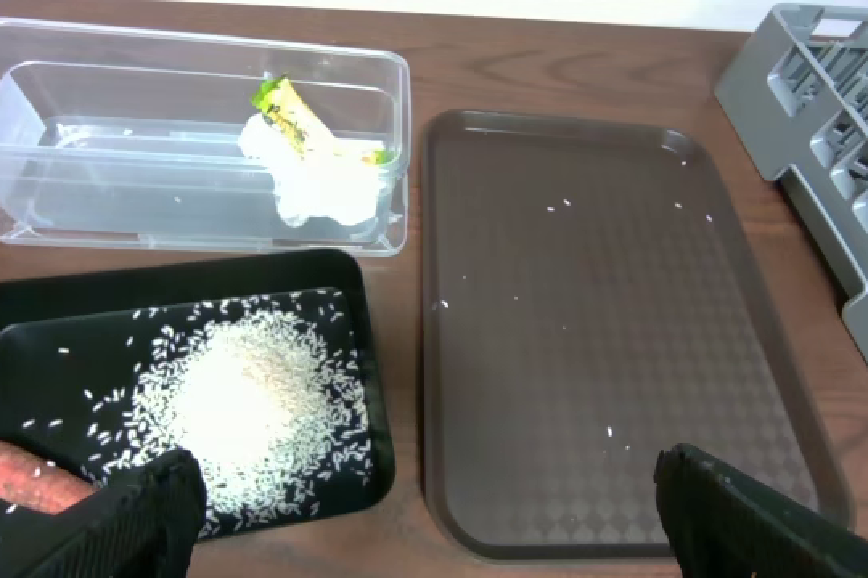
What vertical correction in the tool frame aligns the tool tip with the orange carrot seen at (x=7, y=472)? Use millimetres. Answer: down: 160 mm
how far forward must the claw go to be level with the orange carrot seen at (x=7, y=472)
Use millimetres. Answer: 155 mm
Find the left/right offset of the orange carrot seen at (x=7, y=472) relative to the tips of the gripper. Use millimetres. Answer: left: 247 mm
